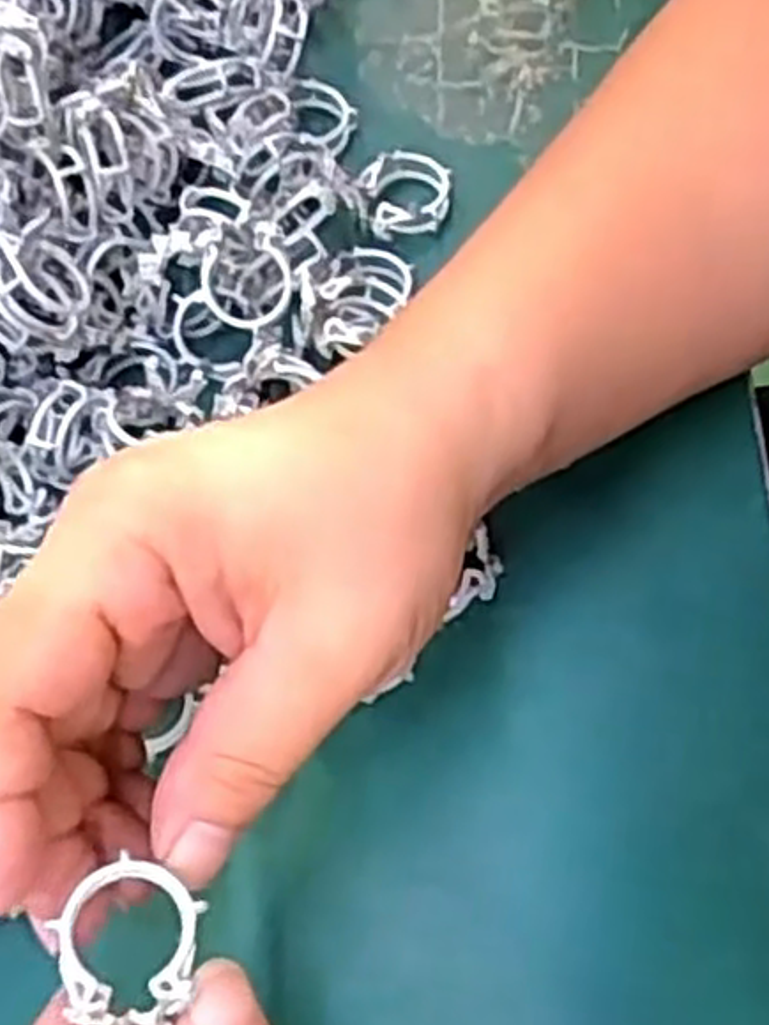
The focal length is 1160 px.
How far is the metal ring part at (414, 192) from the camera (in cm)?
34.6
